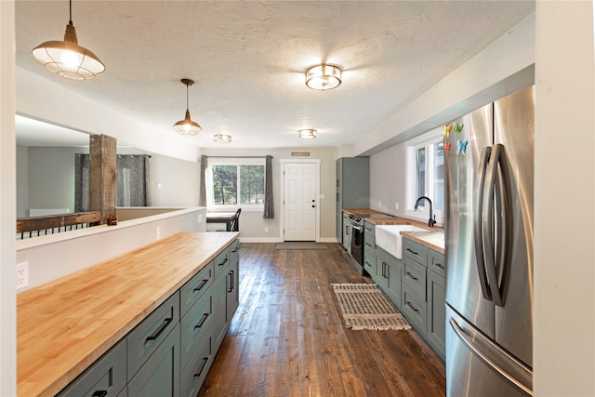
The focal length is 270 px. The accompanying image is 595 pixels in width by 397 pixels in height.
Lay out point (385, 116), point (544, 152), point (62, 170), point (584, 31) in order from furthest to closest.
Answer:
1. point (62, 170)
2. point (385, 116)
3. point (544, 152)
4. point (584, 31)

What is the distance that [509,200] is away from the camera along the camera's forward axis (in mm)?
1193

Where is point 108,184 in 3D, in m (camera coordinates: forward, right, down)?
(2.85, -1.96, -0.14)

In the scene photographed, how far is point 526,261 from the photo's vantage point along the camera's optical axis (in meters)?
1.12

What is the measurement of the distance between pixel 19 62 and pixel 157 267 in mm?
2006

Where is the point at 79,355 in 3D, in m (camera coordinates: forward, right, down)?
(0.78, -0.62, 0.45)

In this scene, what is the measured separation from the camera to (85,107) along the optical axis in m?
2.91

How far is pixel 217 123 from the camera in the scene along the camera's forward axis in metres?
4.30

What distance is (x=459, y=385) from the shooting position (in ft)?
4.90

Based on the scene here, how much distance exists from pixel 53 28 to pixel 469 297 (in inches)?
115

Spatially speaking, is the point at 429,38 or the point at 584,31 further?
the point at 429,38

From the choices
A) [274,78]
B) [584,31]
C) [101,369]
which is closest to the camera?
[584,31]

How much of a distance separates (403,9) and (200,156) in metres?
6.09

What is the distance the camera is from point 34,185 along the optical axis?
609 cm

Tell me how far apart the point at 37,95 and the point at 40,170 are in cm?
509

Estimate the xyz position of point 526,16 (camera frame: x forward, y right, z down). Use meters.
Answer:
(1.58, 1.32, -1.05)

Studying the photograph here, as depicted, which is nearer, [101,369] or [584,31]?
[584,31]

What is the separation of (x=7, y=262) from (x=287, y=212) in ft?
21.5

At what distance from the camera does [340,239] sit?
630cm

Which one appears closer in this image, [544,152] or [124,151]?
[544,152]

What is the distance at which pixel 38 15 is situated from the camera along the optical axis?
1594mm

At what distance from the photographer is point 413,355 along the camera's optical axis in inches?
88.0

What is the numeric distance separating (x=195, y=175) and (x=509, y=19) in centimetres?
651
